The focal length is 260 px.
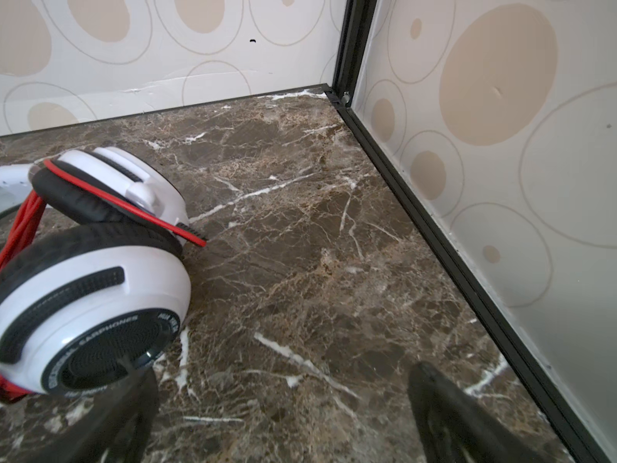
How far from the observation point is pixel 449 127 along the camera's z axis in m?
0.30

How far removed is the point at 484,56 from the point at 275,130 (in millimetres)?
219

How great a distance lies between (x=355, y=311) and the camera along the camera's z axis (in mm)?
218

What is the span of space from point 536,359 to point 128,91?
0.55m

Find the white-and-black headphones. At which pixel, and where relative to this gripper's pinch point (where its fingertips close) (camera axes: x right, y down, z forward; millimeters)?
[87, 305], offset (-95, -17, 20)

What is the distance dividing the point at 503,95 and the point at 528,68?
23mm

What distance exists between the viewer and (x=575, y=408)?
0.24 metres

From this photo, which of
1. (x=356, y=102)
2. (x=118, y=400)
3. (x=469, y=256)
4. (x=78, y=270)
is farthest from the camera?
(x=356, y=102)

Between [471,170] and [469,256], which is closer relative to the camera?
[471,170]

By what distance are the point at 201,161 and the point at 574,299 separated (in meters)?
0.36

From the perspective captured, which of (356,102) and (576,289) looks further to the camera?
(356,102)

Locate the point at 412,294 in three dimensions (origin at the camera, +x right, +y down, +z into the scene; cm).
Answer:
(8.7, 5.0, 23.2)

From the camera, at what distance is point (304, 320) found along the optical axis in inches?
8.25

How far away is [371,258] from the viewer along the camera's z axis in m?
0.25

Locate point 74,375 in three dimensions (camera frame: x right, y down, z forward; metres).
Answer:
(-0.120, 0.069, 0.123)

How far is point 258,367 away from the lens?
188mm

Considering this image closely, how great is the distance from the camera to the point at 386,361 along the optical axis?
202mm

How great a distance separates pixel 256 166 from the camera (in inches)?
11.56
